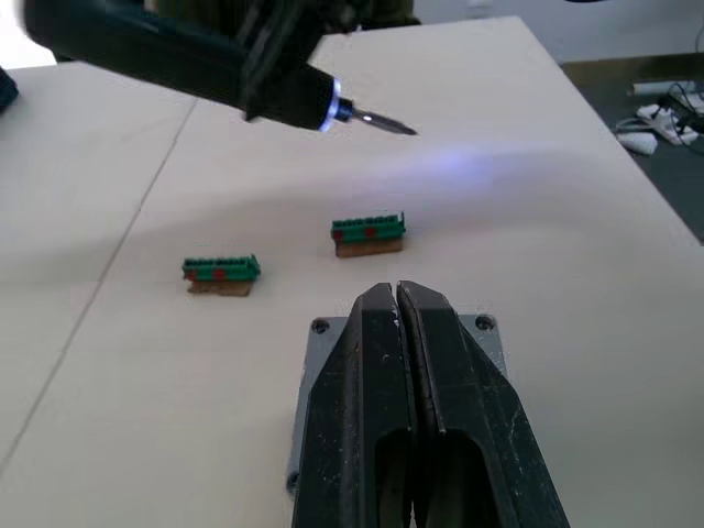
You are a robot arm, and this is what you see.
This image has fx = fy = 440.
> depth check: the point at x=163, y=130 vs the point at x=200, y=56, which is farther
point at x=163, y=130
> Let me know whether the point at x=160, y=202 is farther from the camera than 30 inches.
no
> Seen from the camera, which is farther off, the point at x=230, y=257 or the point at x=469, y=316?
point at x=230, y=257
